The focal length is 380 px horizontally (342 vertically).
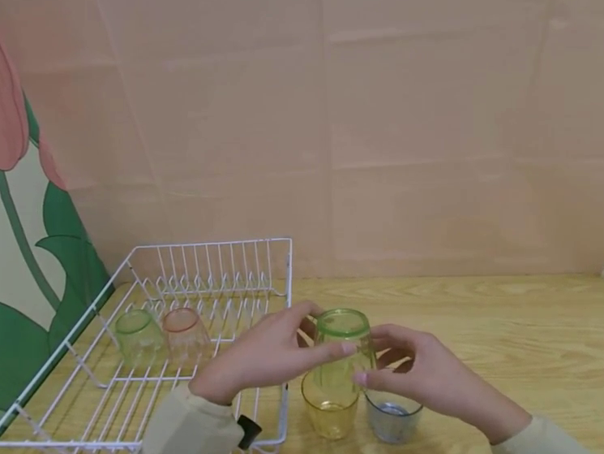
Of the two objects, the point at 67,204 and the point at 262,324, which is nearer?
the point at 262,324

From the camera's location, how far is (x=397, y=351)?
0.453 m

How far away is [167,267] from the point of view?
80.2 centimetres

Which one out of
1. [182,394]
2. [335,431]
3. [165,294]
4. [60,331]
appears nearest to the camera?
[182,394]

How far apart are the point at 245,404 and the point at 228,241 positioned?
13.54 inches

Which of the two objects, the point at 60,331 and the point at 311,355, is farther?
the point at 60,331

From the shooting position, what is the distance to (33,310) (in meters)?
0.605

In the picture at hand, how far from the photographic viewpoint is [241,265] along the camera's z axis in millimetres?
792

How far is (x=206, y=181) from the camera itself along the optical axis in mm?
699

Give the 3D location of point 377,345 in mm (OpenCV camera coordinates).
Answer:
(87, 151, 454)

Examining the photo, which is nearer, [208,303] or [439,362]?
[439,362]

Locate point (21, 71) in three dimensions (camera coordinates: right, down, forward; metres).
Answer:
(-0.457, -0.279, 0.599)

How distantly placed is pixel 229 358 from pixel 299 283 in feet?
1.576

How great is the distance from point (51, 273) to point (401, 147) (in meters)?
0.653

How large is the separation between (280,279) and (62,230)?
42.8 cm

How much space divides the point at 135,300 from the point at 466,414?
67.8 centimetres

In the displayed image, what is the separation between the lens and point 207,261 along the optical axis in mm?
792

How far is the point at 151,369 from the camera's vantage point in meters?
0.607

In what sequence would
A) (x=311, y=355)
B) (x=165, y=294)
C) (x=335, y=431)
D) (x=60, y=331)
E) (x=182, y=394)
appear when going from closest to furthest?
1. (x=182, y=394)
2. (x=311, y=355)
3. (x=335, y=431)
4. (x=60, y=331)
5. (x=165, y=294)

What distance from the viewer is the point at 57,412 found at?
562 millimetres

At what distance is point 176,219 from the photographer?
75.3 cm

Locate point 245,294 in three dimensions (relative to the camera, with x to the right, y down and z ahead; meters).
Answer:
(-0.115, 0.153, 0.782)

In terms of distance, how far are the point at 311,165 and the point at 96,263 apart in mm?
512
